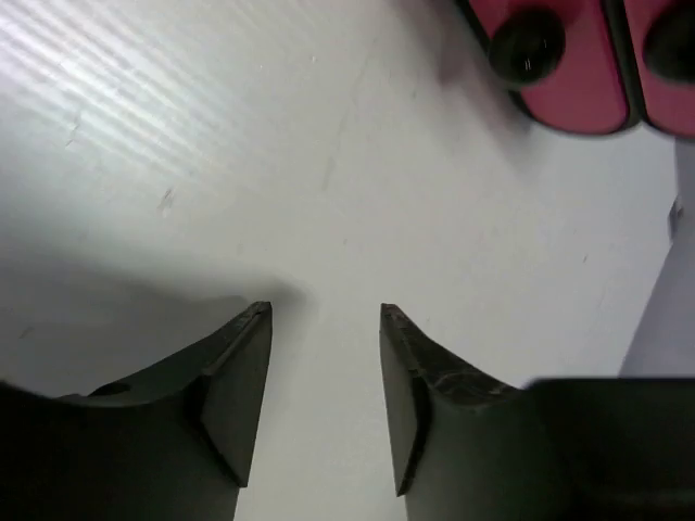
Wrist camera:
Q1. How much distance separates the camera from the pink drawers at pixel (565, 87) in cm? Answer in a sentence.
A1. The depth is 20.5 cm.

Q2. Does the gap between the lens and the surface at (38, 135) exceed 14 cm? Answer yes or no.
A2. no

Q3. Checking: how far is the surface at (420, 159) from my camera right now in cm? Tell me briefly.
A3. 21.0 cm or so.

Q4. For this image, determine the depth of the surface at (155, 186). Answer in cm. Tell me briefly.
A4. Approximately 13.1 cm.

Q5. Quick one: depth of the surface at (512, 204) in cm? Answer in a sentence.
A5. I'd say 28.6 cm.

